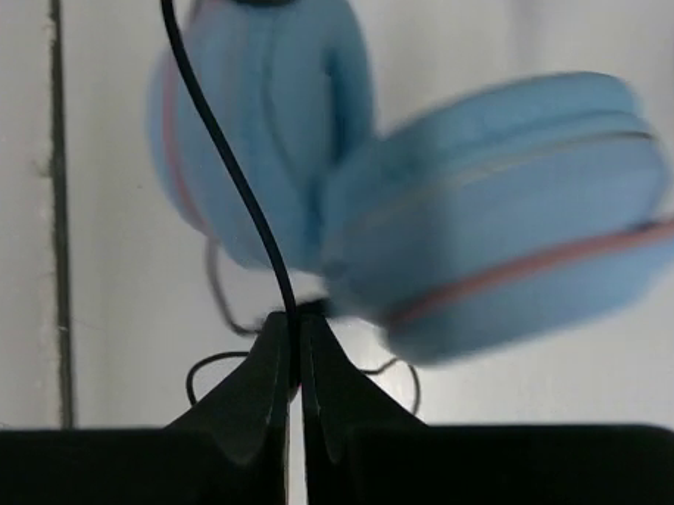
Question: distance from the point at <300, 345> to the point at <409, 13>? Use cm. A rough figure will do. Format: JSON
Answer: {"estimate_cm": 30}

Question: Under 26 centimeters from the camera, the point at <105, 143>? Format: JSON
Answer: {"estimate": false}

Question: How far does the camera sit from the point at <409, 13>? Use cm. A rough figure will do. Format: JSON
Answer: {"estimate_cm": 37}

